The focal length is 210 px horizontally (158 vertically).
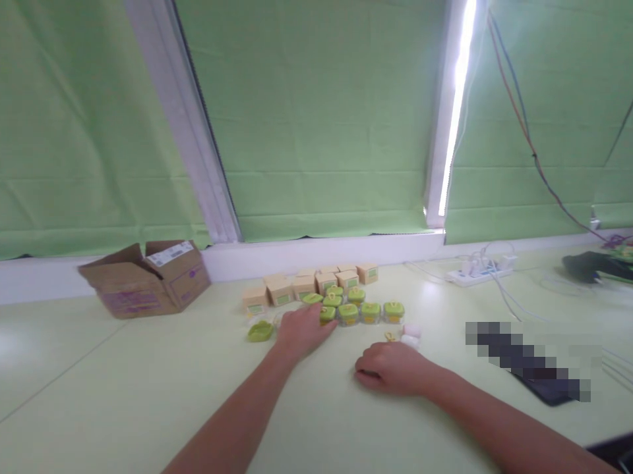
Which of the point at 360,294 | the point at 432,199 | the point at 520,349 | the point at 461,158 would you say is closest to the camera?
the point at 520,349

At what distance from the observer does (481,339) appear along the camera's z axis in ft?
1.20

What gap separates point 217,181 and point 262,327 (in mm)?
576

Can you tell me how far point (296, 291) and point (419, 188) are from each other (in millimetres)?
654

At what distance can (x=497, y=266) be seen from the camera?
57.9 cm

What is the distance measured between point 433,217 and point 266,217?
632 millimetres

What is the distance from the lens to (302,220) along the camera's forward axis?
793mm

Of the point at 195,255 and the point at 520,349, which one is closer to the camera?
the point at 520,349

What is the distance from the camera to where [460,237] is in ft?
2.35

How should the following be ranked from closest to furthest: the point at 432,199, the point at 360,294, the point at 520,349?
the point at 520,349, the point at 360,294, the point at 432,199

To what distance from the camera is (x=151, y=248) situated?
730 mm

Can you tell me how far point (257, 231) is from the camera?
802 mm

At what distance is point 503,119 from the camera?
59.6cm

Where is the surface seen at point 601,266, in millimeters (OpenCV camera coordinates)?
(827, 113, 481)

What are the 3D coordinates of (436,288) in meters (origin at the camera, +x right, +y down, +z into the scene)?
(0.349, 0.199, 0.572)

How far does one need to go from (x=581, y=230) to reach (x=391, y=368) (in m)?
1.19

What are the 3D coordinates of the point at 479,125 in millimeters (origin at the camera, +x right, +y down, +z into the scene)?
(512, -468, 601)

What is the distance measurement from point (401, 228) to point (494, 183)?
38.4 centimetres

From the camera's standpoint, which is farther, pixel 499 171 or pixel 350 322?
pixel 499 171

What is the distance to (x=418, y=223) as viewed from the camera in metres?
0.80

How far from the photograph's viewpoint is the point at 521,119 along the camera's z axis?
1.956 ft

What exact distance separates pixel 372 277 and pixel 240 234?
1.620 feet
